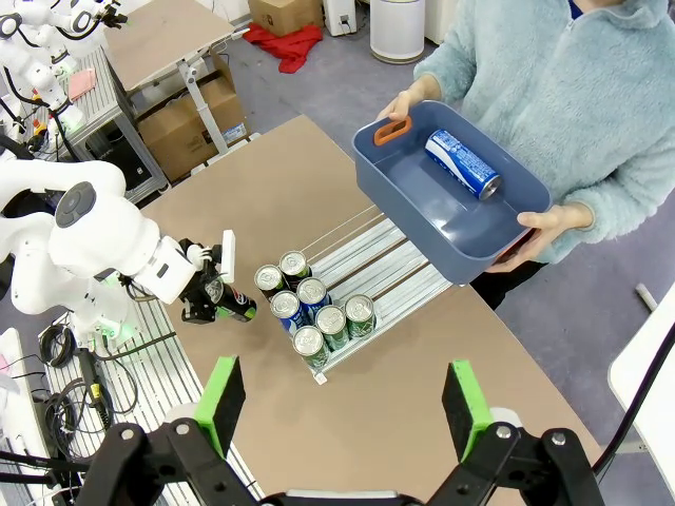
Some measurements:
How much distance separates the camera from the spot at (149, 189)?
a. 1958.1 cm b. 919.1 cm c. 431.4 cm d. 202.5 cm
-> d. 202.5 cm
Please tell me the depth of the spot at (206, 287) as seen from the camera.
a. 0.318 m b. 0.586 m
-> b. 0.586 m
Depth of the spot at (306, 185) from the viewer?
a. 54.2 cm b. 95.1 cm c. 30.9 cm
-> b. 95.1 cm
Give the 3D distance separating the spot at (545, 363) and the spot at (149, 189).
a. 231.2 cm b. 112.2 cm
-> a. 231.2 cm
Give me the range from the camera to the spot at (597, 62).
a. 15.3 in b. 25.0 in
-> a. 15.3 in
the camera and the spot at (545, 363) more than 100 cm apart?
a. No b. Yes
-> b. Yes
